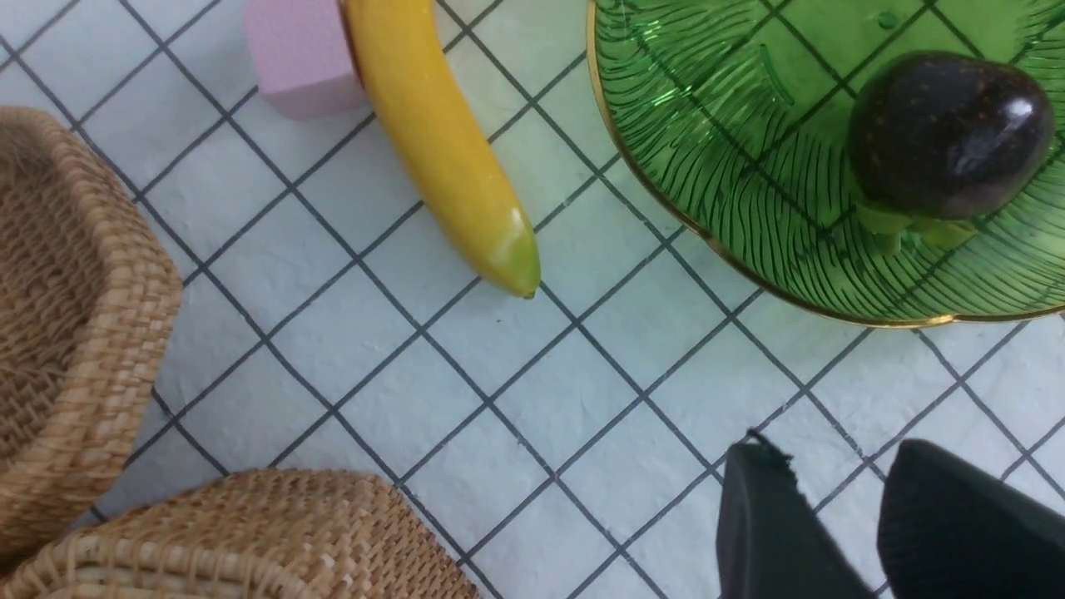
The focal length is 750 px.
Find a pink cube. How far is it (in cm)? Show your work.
Location: (299, 53)
Endpoints: (254, 67), (348, 41)
Size in the image = sqrt((348 - 254)**2 + (67 - 41)**2) = 98 px
Physical size ~ 3.7 cm
Distance = focal length * physical size / size in the image = 750 * 3.7 / 98 = 28.3 cm
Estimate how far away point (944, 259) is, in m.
0.293
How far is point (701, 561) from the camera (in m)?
0.303
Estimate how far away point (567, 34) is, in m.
0.314
